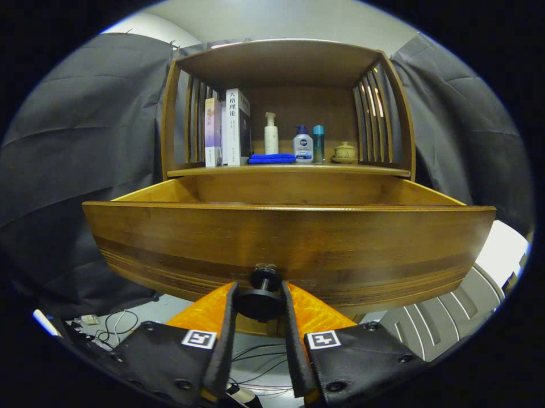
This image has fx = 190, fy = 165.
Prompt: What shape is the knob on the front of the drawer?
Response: It is round.

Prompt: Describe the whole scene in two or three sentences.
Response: A wooden cabinet with slatted sides stands between dark cloth hangings, with its drawer pulled open. Books, a folded blue cloth, a few bottles and a small lidded pot sit on the shelf above. Cables run across the pale floor underneath.

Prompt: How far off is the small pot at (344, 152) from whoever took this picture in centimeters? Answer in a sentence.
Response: From the viewpoint of this photo, the small pot at (344, 152) is 55 centimeters away.

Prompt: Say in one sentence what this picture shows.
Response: A gripper with orange and black fingers is at the front of an open wooden drawer, below a shelf holding books and bottles.

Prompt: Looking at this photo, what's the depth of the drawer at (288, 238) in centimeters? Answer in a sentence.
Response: Looking through the camera, the drawer at (288, 238) is about 14 centimeters away.

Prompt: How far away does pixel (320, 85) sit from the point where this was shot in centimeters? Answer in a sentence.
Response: Seen from the camera, pixel (320, 85) lies at a depth of 56 centimeters.

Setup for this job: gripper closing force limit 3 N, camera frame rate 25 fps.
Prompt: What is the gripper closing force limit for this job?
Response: 3 N

